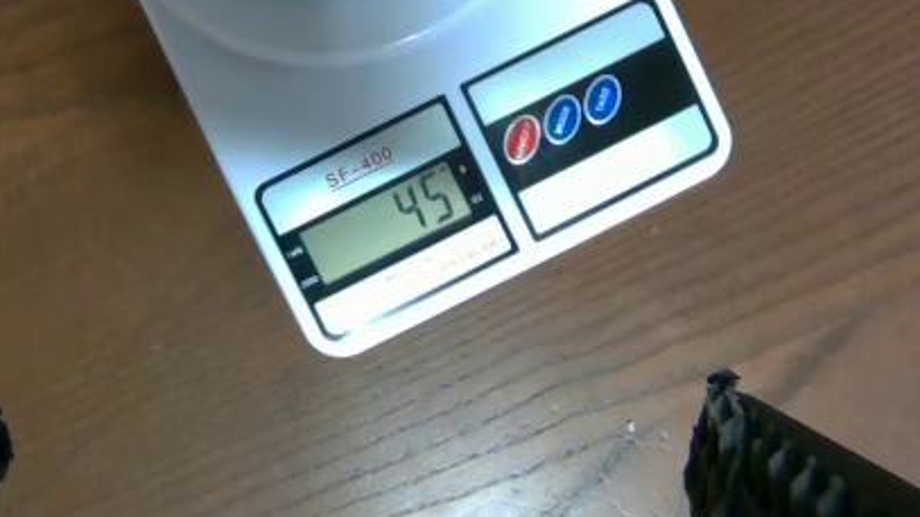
How wide is the display @ <419, 206> from the gripper's point of view? Approximately 0.7 inches.
Along its longest axis, how long is the display @ <419, 206>? I'd say 2.0 inches.
